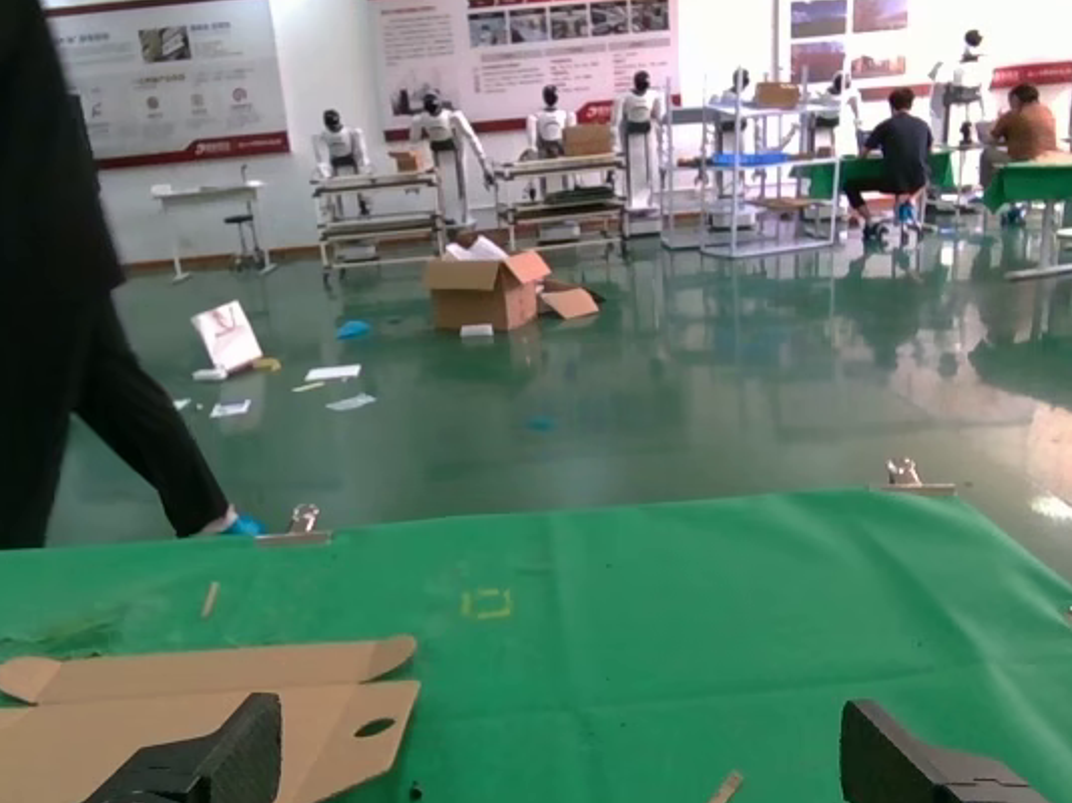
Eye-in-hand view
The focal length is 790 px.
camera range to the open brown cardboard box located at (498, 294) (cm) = 421
